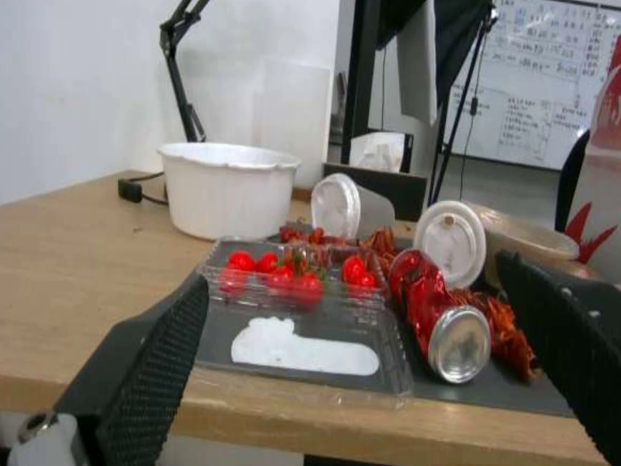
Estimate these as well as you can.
which farther the spot at pixel x=502, y=103 or the spot at pixel x=508, y=398 = the spot at pixel x=502, y=103
deeper object, the spot at pixel x=400, y=56 vs the spot at pixel x=620, y=311 = the spot at pixel x=400, y=56
the spot at pixel x=424, y=51 z-depth = 1257 mm
the spot at pixel x=274, y=412 observed depth = 230 mm
the spot at pixel x=525, y=315 camera range = 100 mm
distance between the spot at pixel x=274, y=412 and the spot at pixel x=424, y=51 = 1259 mm
